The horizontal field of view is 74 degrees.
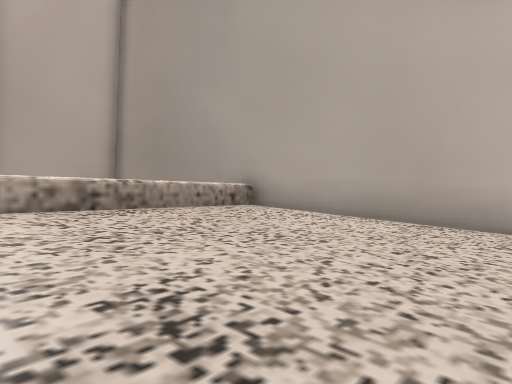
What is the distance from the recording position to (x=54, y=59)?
2.145 feet

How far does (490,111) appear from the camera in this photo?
321 mm

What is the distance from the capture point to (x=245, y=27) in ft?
1.70

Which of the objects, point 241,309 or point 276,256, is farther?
point 276,256

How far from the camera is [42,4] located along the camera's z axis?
0.63 metres

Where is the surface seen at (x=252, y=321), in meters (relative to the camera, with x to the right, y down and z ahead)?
(-0.001, 0.034, 0.090)

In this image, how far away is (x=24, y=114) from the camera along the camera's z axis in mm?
622

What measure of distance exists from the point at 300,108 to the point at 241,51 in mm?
149

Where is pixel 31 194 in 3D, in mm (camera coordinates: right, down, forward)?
(-186, 2, 280)

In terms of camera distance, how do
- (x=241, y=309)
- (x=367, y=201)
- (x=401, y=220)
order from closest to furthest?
(x=241, y=309) → (x=401, y=220) → (x=367, y=201)

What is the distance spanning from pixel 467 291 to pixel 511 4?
0.32 metres

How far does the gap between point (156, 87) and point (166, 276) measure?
0.61 meters

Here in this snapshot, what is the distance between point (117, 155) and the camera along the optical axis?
757mm

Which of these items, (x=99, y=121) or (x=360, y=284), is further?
(x=99, y=121)

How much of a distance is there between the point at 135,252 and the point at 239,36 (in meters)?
0.46

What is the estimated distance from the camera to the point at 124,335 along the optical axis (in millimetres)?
78

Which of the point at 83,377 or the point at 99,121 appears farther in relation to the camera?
the point at 99,121

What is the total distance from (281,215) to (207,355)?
29.8cm

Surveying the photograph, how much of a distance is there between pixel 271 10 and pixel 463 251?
42.0 centimetres

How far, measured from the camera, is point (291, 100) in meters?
0.46

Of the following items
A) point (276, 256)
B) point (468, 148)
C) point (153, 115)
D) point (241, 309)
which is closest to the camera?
point (241, 309)

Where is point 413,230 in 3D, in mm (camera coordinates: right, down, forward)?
(139, 34, 299)

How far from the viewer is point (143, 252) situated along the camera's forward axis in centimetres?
16.1
